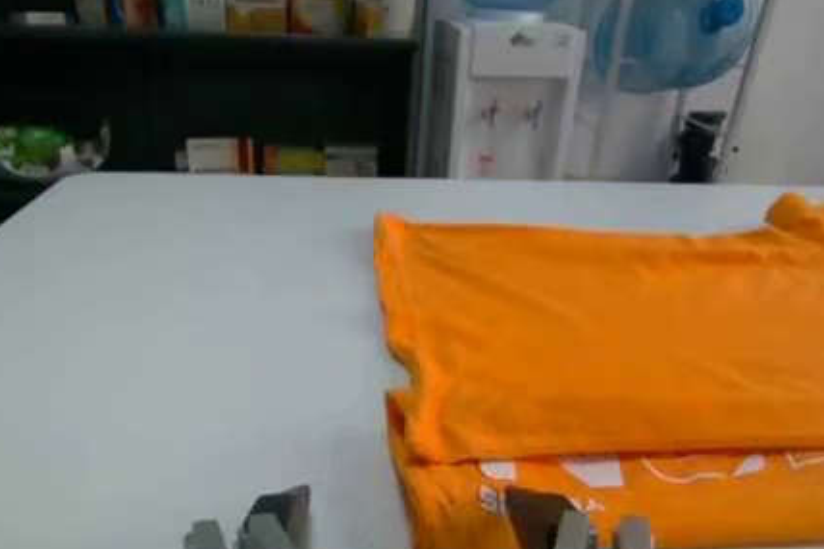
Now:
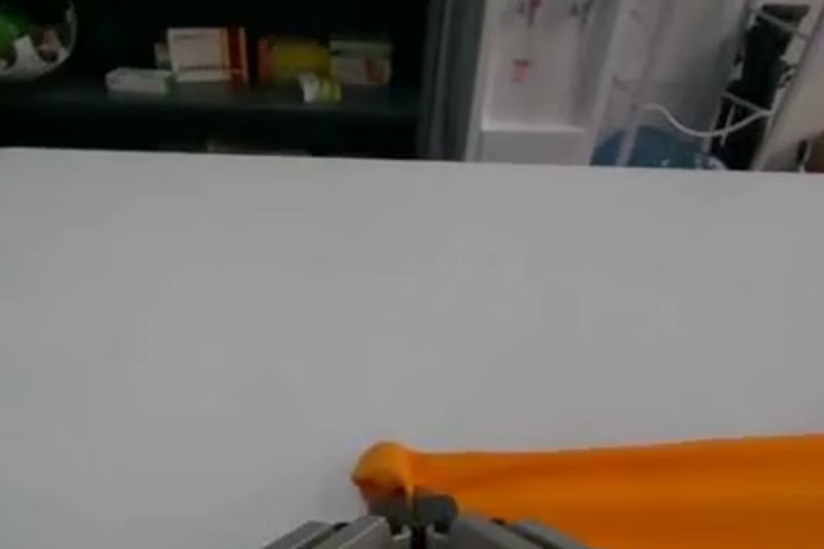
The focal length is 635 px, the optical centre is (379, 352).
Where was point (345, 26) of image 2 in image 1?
[338, 136]
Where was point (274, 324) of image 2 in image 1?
[288, 248]
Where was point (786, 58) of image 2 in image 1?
[713, 154]
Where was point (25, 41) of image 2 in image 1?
[69, 149]
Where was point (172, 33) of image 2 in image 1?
[191, 142]
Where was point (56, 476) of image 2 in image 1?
[157, 304]
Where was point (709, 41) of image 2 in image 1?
[649, 143]
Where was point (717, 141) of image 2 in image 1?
hidden
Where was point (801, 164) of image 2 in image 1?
hidden
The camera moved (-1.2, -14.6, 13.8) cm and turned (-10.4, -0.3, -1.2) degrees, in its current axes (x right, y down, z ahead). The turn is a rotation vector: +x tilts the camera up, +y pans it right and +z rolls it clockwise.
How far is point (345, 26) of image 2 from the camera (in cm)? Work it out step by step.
In image 1: (338, 136)
Lens distortion: small
Corrected for the turn = (338, 136) rotated by (10.4, 0.3, 1.2) degrees = (344, -3)
Shift in y = -3 − 26 = -29 px
Pixels from centre = -3 − 352 = -355 px
Depth = (focal length × move down − pixels from centre × move ahead) / shift = (635 × (-14.6) − (-355) × 13.8) / (-29) = (-9271 − (-4899)) / (-29) = -4372 / (-29) = 150.8 cm
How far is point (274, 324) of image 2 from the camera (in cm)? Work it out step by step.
In image 1: (288, 248)
Lens distortion: small
Corrected for the turn = (288, 248) rotated by (10.4, 0.3, 1.2) degrees = (291, 123)
Shift in y = 123 − 324 = -201 px
Pixels from centre = 123 − 352 = -229 px
Depth = (focal length × move down − pixels from centre × move ahead) / shift = (635 × (-14.6) − (-229) × 13.8) / (-201) = (-9271 − (-3160.2)) / (-201) = -6110.8 / (-201) = 30.4 cm
